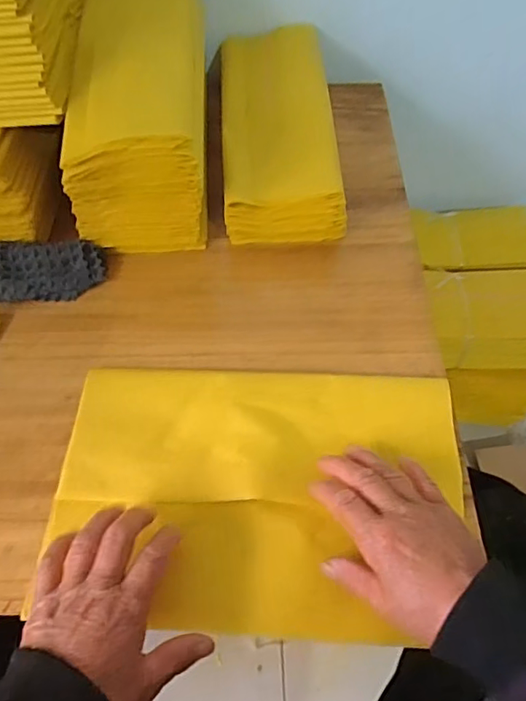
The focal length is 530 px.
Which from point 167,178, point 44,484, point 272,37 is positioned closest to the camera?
point 44,484

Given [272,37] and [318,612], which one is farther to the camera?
[272,37]

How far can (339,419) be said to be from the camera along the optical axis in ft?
1.452

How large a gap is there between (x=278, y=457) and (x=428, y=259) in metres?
0.540

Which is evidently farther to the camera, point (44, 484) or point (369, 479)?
point (44, 484)

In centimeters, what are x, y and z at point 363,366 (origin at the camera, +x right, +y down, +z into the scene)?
(9.1, 1.4, 47.6)

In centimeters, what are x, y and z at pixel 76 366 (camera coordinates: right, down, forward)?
(-17.4, 1.5, 49.2)

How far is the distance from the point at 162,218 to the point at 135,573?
333mm

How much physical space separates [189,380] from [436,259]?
21.28 inches

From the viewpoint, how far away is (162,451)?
1.414 ft

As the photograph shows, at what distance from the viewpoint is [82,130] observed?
469 mm

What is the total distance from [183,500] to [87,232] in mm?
296

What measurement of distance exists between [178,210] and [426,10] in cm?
89.8

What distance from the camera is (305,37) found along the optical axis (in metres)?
0.656

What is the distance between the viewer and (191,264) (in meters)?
0.554

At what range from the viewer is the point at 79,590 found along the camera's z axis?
1.093ft

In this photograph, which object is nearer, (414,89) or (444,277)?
(444,277)

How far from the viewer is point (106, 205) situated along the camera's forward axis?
0.507m

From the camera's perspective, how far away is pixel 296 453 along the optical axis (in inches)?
16.88

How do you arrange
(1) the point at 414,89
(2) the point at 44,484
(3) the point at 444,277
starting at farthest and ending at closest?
(1) the point at 414,89 → (3) the point at 444,277 → (2) the point at 44,484

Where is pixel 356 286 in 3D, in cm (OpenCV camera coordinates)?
(9.3, -6.4, 52.5)

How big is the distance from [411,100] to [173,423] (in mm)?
1039

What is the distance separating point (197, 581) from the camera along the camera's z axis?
0.384 m
